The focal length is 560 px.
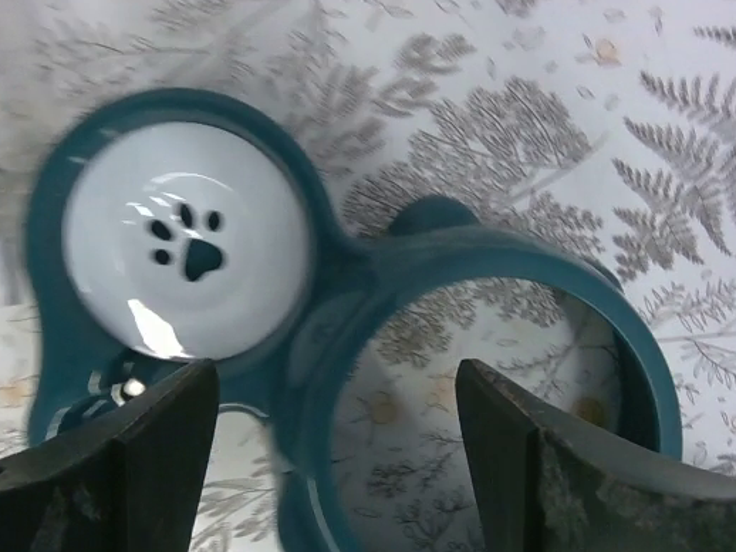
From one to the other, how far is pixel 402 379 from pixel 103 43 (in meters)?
0.19

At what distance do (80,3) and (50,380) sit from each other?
0.15 metres

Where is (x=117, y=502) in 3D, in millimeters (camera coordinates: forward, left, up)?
(81, 38, -34)

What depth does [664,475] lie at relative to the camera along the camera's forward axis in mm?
73

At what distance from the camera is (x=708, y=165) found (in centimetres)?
25.2

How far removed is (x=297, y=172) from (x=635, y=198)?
150 mm

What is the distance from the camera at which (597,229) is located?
0.25m

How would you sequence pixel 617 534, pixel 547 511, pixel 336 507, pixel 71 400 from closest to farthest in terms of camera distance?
pixel 617 534 → pixel 547 511 → pixel 336 507 → pixel 71 400

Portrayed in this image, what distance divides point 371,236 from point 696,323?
0.15 m

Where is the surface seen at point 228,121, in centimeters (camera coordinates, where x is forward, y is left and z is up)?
(19.8, 5.0, 5.5)

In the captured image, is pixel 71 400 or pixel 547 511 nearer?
pixel 547 511

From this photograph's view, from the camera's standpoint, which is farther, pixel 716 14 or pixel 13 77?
pixel 716 14

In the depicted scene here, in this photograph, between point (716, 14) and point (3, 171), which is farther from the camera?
point (716, 14)

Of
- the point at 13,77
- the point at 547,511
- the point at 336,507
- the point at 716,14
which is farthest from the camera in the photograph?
the point at 716,14

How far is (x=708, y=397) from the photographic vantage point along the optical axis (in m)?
0.26

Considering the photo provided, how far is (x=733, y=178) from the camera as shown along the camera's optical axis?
0.25 metres

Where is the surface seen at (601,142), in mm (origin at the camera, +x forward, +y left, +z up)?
(246, -100, 57)

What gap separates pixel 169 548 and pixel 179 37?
19.8 centimetres

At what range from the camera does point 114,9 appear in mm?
224

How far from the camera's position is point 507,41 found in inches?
9.43

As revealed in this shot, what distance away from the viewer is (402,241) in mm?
209

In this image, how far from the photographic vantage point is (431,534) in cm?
25.2

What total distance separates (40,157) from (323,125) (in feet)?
0.39
